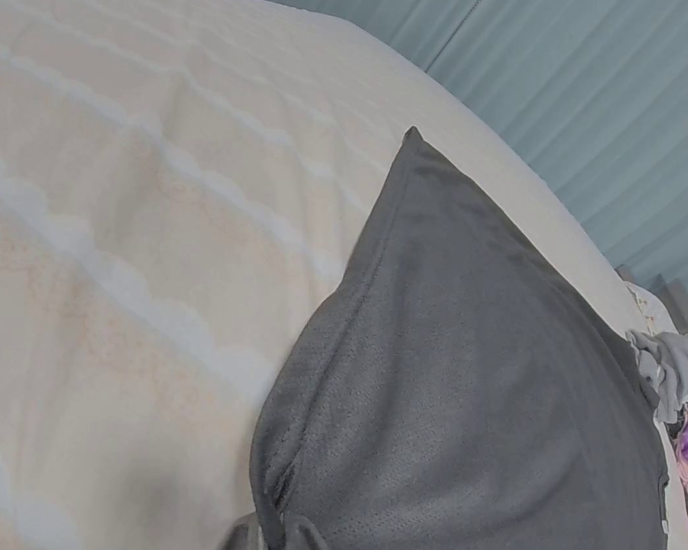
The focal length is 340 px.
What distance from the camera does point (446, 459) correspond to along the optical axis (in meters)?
0.136

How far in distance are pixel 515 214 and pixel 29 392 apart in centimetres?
55.7

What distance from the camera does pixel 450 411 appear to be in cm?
15.6

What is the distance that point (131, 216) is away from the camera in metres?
0.120

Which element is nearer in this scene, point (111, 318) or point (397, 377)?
point (111, 318)

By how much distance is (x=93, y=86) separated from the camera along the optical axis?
0.158 meters

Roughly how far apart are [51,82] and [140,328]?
0.172 metres

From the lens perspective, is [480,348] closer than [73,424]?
No

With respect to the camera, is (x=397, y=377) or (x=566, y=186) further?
(x=566, y=186)

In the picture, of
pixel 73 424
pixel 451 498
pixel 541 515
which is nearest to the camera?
pixel 73 424

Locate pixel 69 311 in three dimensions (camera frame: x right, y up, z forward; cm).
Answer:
(-8.6, -0.8, 8.5)

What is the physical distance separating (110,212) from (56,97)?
3.90 inches

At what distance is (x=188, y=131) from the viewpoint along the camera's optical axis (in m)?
0.175

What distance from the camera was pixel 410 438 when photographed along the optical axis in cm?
13.2

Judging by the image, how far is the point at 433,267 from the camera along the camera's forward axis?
226 mm

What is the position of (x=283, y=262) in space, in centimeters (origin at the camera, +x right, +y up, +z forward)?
(-2.7, 0.6, 15.4)

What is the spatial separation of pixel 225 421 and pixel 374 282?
0.347 feet

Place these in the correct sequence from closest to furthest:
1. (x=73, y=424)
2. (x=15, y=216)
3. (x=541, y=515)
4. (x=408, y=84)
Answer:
(x=73, y=424) < (x=15, y=216) < (x=541, y=515) < (x=408, y=84)

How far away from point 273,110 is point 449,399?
230mm

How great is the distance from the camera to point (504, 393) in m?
0.194

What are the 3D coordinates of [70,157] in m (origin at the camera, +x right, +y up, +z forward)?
(-0.116, 0.059, 0.119)

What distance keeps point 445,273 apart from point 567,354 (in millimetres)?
179

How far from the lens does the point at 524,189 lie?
0.710 meters
